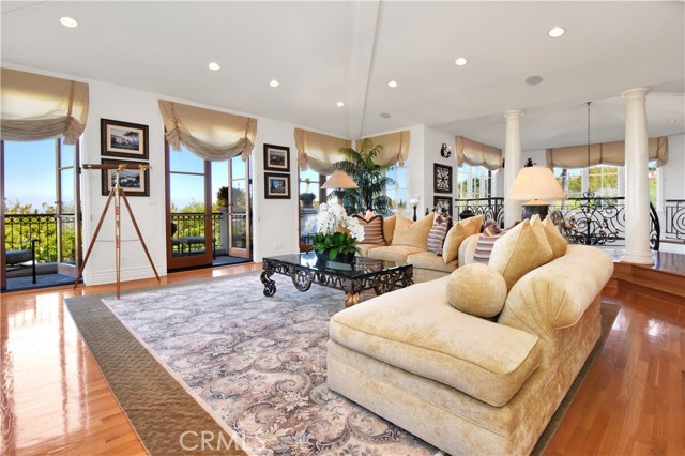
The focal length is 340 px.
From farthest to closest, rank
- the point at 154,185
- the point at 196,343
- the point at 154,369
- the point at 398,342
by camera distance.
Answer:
the point at 154,185 → the point at 196,343 → the point at 154,369 → the point at 398,342

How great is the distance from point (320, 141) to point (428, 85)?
281 cm

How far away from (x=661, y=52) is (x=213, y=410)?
5956 mm

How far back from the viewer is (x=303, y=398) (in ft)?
5.95

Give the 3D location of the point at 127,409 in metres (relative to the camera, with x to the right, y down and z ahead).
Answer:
(-1.08, 0.91, 1.72)

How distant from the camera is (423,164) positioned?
7.23 meters

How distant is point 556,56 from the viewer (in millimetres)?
4426

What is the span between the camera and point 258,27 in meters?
4.18

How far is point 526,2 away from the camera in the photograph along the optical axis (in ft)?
12.0

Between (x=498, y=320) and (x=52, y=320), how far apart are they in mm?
3790

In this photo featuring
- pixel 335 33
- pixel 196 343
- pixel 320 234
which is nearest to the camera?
pixel 196 343

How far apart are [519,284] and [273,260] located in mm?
2808

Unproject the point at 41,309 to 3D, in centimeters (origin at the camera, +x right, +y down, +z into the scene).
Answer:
(-310, 84, 352)

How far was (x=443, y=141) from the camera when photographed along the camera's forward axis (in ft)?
25.6

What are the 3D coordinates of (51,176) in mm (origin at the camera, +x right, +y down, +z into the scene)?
(-4440, -793, 5219)

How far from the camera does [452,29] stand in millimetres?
4184

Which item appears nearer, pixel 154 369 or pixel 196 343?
pixel 154 369

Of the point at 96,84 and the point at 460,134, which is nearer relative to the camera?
the point at 96,84

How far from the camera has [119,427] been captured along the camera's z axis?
62.8 inches

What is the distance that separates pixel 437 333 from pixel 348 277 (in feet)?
4.94

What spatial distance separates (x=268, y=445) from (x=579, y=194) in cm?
1108

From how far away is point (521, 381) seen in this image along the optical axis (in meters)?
1.26

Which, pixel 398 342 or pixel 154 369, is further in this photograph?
pixel 154 369
